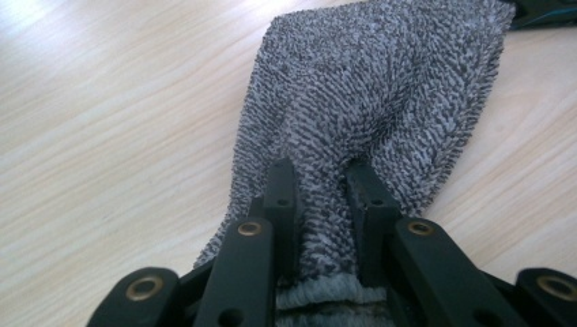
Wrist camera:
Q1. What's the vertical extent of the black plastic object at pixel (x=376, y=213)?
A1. It's 2.0 inches tall.

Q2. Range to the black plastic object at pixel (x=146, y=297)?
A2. It's 2.5 inches away.

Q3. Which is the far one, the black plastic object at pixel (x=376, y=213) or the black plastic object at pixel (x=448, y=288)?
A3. The black plastic object at pixel (x=376, y=213) is further away.

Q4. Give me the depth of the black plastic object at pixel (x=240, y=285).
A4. The black plastic object at pixel (x=240, y=285) sits about 2.6 inches away.

